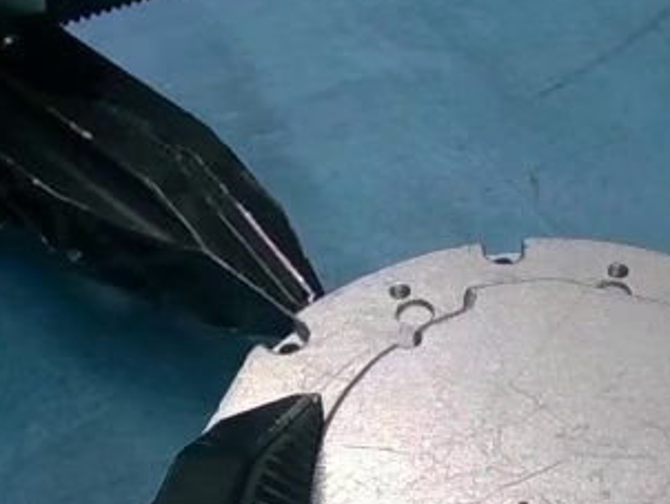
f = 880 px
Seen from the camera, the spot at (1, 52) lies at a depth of 15.6cm.
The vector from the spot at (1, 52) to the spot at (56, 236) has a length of 3.3cm.
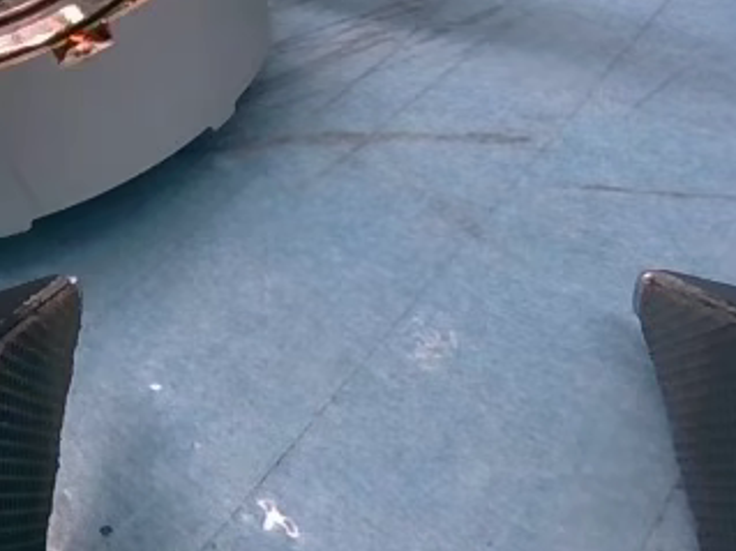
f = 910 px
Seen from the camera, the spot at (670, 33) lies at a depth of 16.0cm.
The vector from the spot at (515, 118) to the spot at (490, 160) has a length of 1.1cm.
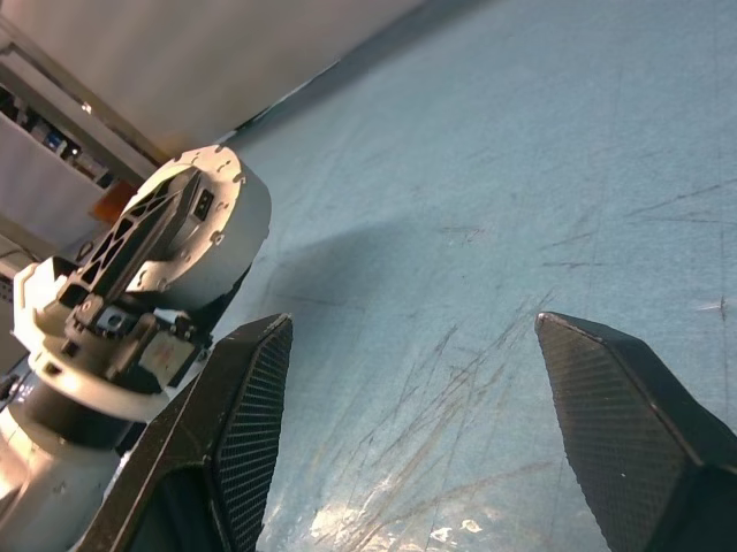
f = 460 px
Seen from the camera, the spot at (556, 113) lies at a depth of 23.5cm.
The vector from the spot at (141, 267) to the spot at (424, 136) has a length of 20.7cm.
